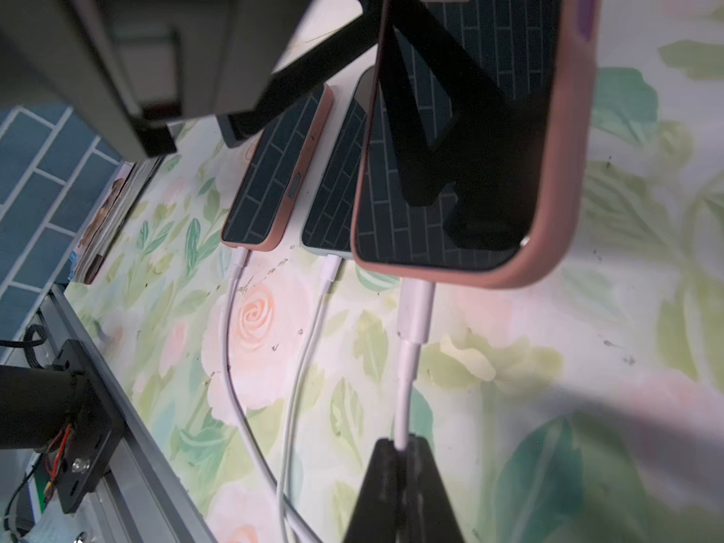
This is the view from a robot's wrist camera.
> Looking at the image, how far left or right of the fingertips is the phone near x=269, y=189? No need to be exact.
0.10 meters to the left.
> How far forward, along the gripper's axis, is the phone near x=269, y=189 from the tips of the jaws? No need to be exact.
0.20 meters.
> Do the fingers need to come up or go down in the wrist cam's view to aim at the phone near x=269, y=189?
Up.
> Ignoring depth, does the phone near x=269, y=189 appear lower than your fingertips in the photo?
No.
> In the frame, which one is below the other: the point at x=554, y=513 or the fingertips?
The point at x=554, y=513.
